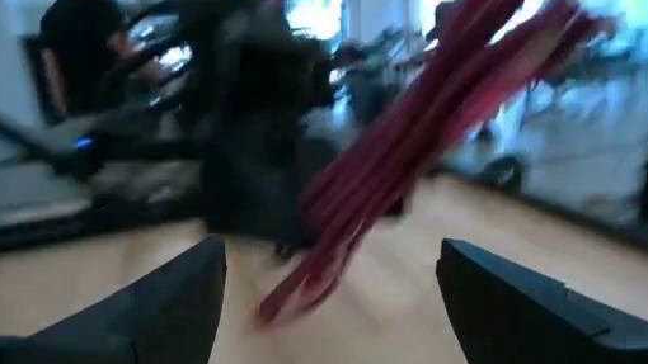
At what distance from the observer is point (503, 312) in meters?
0.081

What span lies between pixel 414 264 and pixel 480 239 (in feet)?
0.340

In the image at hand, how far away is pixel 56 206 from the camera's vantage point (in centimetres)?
57.4

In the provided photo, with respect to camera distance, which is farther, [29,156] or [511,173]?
[511,173]

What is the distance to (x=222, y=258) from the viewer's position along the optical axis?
4.00 inches

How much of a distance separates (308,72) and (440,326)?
9.58 inches

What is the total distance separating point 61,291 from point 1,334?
7.0cm

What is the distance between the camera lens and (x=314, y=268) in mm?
168

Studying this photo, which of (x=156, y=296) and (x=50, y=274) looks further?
(x=50, y=274)

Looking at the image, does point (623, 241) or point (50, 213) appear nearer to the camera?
point (623, 241)

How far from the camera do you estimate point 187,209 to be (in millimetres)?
589

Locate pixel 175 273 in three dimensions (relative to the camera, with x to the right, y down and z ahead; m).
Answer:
(-0.029, 0.018, 0.079)

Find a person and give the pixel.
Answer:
[85,43]

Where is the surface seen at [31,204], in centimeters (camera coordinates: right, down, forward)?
(-41.9, 3.3, 56.0)

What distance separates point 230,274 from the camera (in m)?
0.437

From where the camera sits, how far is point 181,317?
0.073 m

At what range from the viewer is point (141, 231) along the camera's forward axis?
1.813ft

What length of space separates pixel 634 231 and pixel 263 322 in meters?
0.411
